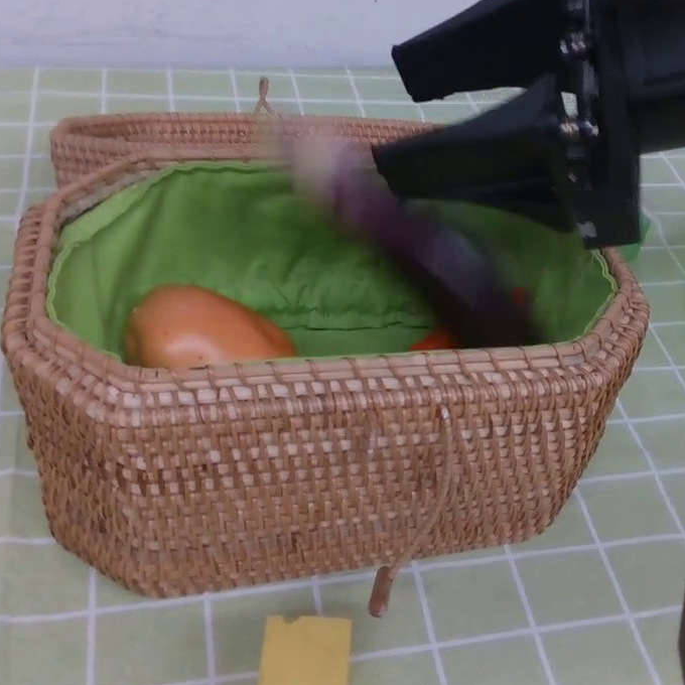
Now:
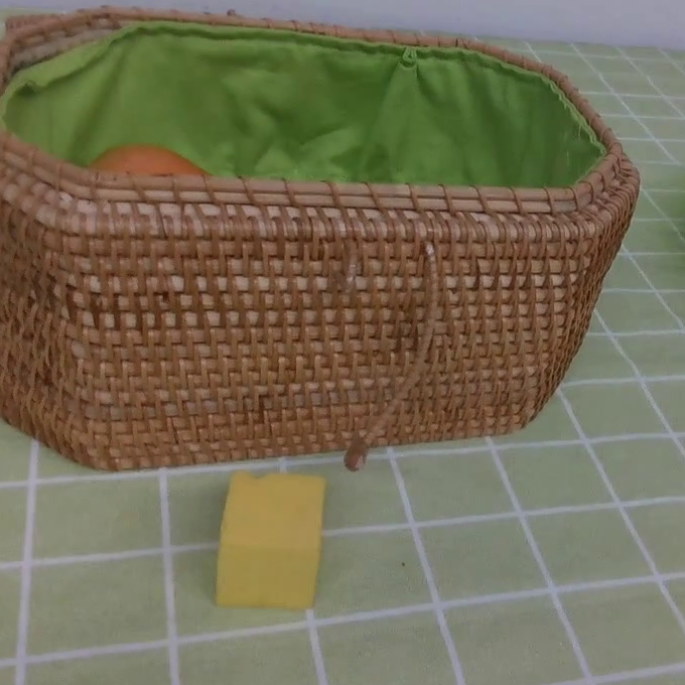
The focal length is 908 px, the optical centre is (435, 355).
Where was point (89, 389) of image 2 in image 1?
[139, 539]
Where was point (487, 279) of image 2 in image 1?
[500, 429]
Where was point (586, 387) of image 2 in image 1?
[602, 484]
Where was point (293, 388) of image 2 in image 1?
[323, 525]
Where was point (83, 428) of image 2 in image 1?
[134, 568]
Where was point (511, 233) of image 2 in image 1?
[521, 391]
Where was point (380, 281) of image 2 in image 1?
[400, 439]
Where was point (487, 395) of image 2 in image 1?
[504, 515]
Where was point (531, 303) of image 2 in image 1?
[543, 443]
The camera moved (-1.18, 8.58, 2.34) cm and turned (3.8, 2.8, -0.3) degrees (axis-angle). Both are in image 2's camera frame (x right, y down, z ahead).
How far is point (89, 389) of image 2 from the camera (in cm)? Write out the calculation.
In image 1: (139, 539)
Lens distortion: small
With the camera's turn undone = (139, 539) rotated by (-3.8, -2.8, 0.3) degrees = (83, 605)
Parallax in y = 605 - 389 = 216 px
Pixels from centre = 605 - 355 = 250 px
Depth = (focal length × move down - pixels from centre × move ahead) / parallax = (908 × 8.58 - 250 × 2.34) / 216 = (7790.64 - 585) / 216 = 7205.64 / 216 = 33.4 cm
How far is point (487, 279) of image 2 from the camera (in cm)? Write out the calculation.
In image 1: (500, 429)
Lens distortion: small
With the camera's turn undone = (500, 429) rotated by (-3.8, -2.8, 0.3) degrees = (455, 490)
Parallax in y = 490 - 279 = 211 px
Pixels from centre = 490 - 355 = 135 px
Depth = (focal length × move down - pixels from centre × move ahead) / parallax = (908 × 8.58 - 135 × 2.34) / 211 = (7790.64 - 315.9) / 211 = 7474.74 / 211 = 35.4 cm
